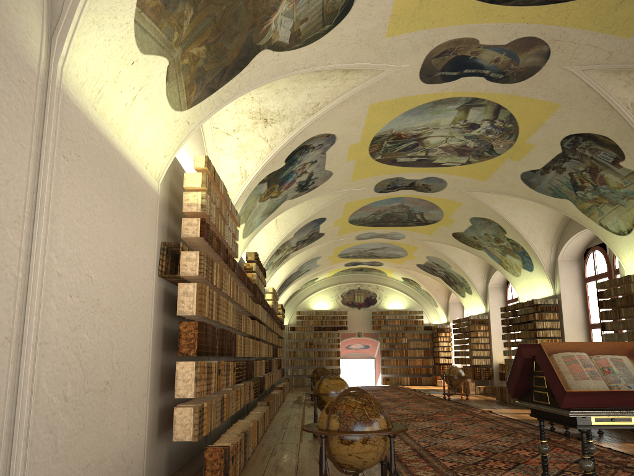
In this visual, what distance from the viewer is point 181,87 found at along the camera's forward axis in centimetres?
697

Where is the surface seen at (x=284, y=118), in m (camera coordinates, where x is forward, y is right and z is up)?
(11.34, -0.67, 2.70)

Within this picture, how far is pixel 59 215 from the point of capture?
15.0 ft

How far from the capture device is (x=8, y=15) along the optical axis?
3.96 m

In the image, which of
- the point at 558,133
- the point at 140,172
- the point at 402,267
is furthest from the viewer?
the point at 402,267

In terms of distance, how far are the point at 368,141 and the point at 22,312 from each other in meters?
11.1

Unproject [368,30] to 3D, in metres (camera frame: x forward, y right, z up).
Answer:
(9.05, 0.85, 3.59)

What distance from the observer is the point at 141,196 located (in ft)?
22.4

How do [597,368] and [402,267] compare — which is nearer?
[597,368]

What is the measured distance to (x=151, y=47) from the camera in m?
5.89

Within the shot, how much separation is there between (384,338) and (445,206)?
713 inches

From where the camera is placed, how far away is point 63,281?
4639 mm

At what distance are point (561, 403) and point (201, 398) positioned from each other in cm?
555

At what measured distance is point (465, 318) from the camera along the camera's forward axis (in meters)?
28.7

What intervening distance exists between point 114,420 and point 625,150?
12.1 m

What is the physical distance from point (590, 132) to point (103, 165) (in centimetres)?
1115

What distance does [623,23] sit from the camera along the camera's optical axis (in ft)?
30.2

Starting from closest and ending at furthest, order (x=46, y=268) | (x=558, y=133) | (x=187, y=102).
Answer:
(x=46, y=268), (x=187, y=102), (x=558, y=133)

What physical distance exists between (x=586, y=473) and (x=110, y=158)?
6253mm

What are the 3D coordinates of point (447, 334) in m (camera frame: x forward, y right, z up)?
(34.89, 8.32, -5.42)

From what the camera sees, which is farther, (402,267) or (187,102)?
(402,267)

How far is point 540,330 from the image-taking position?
20758 mm
